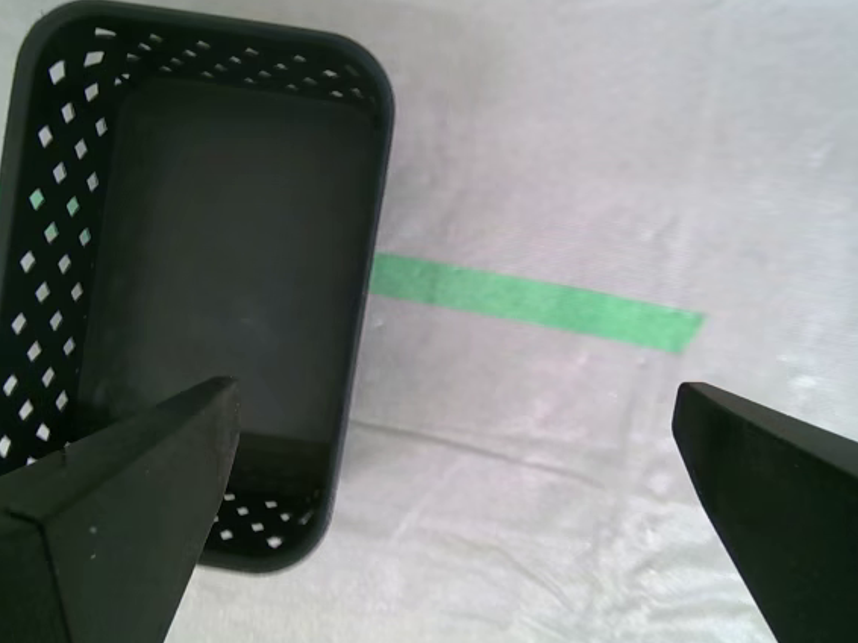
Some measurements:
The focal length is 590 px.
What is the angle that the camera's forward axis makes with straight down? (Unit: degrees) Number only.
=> 4
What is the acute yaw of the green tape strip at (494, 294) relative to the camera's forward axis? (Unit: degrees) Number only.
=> 78
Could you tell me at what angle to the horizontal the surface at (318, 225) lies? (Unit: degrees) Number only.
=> 1
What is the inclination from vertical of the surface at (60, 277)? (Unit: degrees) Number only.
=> 3
